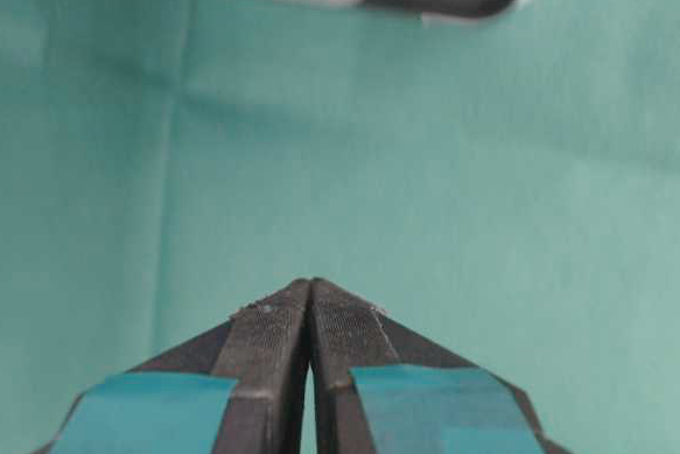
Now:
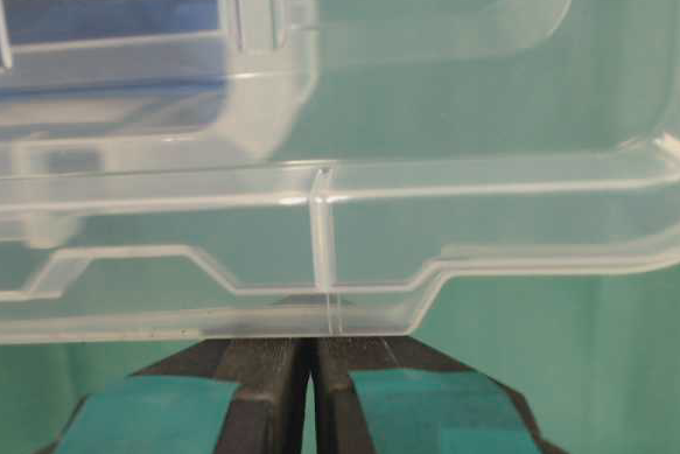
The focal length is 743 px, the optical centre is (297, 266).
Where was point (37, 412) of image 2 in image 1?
[100, 295]
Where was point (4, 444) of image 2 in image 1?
[51, 325]
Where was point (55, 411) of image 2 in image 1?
[121, 297]
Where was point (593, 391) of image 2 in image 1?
out of view
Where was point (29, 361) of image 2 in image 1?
[105, 230]
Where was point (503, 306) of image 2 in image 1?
out of view
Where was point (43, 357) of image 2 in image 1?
[123, 229]
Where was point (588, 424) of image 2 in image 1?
out of view
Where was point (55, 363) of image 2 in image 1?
[135, 239]
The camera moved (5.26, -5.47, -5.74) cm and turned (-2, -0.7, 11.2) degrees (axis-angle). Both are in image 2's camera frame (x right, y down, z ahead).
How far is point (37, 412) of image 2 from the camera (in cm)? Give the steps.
In image 1: (100, 295)
Lens distortion: small
Corrected for the turn = (100, 295) rotated by (2, 0.7, -11.2) degrees = (117, 306)
Shift in y = 306 - 412 = -106 px
Pixels from centre = 306 - 266 = 40 px
Depth = (focal length × move down - pixels from centre × move ahead) / shift = (743 × (-5.47) - 40 × (-5.74)) / (-106) = (-4064.21 - (-229.6)) / (-106) = -3834.61 / (-106) = 36.2 cm
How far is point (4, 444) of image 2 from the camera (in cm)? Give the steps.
In image 1: (51, 325)
Lens distortion: small
Corrected for the turn = (51, 325) rotated by (2, 0.7, -11.2) degrees = (75, 344)
Shift in y = 344 - 444 = -100 px
Pixels from centre = 344 - 266 = 78 px
Depth = (focal length × move down - pixels from centre × move ahead) / shift = (743 × (-5.47) - 78 × (-5.74)) / (-100) = (-4064.21 - (-447.72)) / (-100) = -3616.49 / (-100) = 36.2 cm
